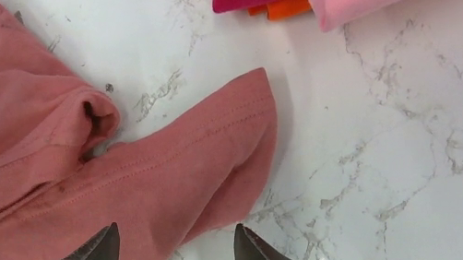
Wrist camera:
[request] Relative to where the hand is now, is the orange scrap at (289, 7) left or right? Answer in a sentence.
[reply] The orange scrap at (289, 7) lies to the gripper's right.
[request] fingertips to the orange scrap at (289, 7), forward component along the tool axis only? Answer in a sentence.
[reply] Moving straight along its axis, the tool tip reaches the level of the orange scrap at (289, 7) after 11.2 centimeters.
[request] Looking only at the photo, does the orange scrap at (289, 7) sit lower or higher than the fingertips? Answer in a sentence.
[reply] The orange scrap at (289, 7) is higher in the photo.
